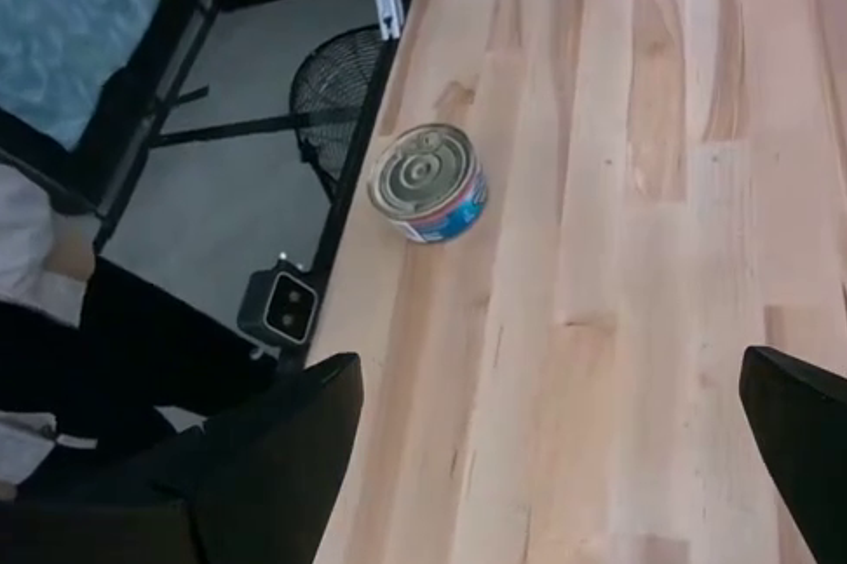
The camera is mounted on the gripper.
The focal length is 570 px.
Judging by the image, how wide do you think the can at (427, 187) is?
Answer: 8.7 centimetres
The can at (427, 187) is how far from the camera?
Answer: 41.2 centimetres
